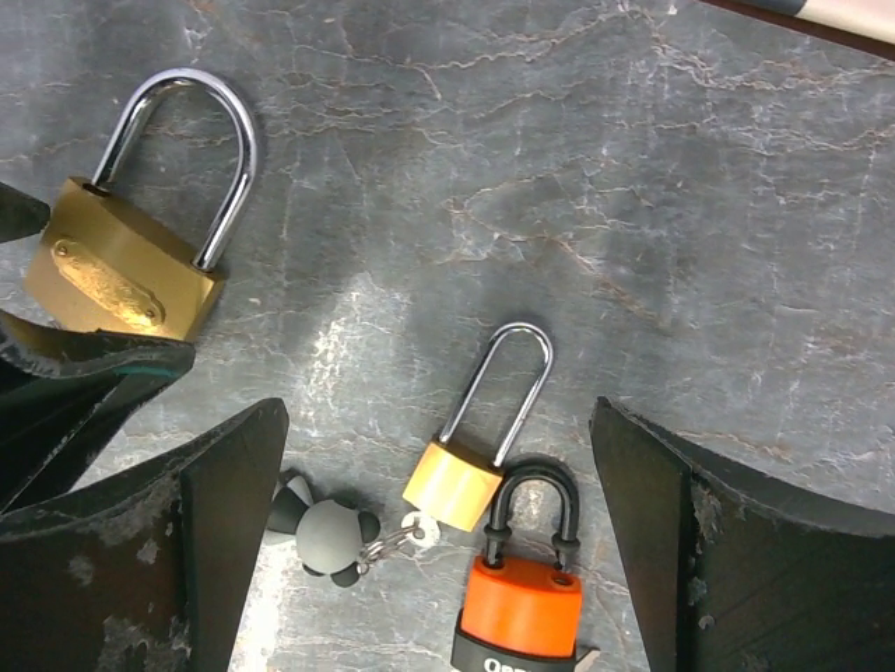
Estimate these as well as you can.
- Of the shackle at x=165, y=83 and the small lock at x=518, y=622, which do my fingertips lie closer to?
- the small lock
- Would a 40 mm advance of the TCP along its approach vector fall short of the padlock at x=109, y=272?
- yes
- Compute the lateral displacement of the padlock at x=109, y=272 from the center of the fingertips.
- 120 mm left
